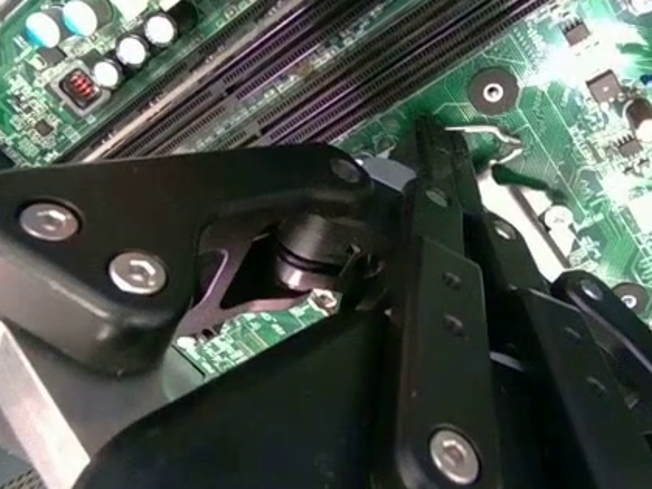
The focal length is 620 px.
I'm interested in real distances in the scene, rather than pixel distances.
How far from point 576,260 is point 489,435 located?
11.0 centimetres

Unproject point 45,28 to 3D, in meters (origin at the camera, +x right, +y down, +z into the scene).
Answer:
(-0.063, -0.049, 0.142)

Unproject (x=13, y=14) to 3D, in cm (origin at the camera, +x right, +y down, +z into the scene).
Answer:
(-7.6, -5.7, 15.3)

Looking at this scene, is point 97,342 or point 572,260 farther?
point 572,260

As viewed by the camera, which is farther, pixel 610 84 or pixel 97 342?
pixel 610 84

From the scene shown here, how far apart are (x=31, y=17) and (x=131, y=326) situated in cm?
10.1

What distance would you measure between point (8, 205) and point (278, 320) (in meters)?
0.122

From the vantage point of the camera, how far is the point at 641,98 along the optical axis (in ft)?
0.451

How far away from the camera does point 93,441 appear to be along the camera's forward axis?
7.1 centimetres

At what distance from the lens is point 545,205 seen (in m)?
0.156

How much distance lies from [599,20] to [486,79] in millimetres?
28

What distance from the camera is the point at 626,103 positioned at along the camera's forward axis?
0.139 metres

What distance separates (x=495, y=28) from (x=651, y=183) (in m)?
0.060

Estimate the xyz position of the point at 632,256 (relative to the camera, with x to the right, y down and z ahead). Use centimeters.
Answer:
(8.4, 0.4, 16.2)

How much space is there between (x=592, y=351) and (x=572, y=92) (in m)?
0.074

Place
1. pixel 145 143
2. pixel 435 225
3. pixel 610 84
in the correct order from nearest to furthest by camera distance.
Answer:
pixel 435 225
pixel 610 84
pixel 145 143

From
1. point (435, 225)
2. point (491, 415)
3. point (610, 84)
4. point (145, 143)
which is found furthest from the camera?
point (145, 143)

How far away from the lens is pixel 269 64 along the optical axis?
142 millimetres

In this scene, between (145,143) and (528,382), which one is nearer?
(528,382)

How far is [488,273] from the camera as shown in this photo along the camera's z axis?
111 millimetres

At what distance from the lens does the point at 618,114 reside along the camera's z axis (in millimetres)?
141

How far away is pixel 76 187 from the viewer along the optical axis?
0.084 metres

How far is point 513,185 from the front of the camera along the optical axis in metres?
0.153
